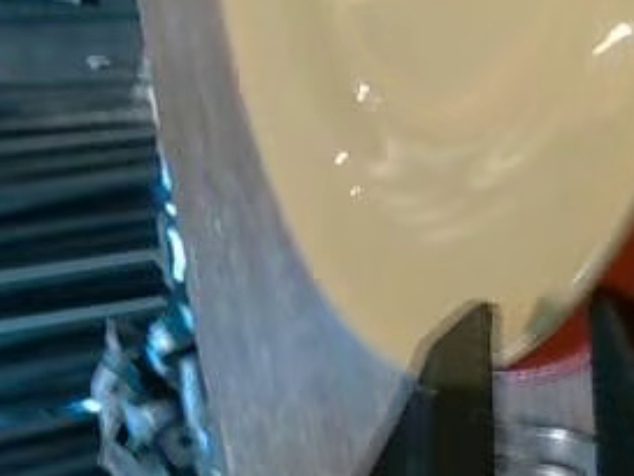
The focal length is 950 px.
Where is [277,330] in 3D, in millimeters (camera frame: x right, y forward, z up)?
(-13, 353, -34)

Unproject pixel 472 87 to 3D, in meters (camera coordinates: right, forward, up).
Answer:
(0.026, 0.152, 0.025)

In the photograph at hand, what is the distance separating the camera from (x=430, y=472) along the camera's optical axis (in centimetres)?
7.7

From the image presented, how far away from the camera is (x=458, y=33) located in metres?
0.157

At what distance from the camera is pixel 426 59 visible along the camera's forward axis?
169 mm

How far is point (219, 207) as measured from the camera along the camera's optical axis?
1.385 ft

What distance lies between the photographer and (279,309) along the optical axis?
346 millimetres

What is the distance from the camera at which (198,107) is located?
1.433 ft

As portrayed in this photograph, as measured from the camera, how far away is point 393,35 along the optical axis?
182mm

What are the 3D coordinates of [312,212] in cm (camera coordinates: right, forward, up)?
(-0.1, 21.1, 0.6)

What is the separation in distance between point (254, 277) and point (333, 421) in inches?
3.60

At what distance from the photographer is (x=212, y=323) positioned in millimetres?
487

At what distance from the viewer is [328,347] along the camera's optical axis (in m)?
0.293
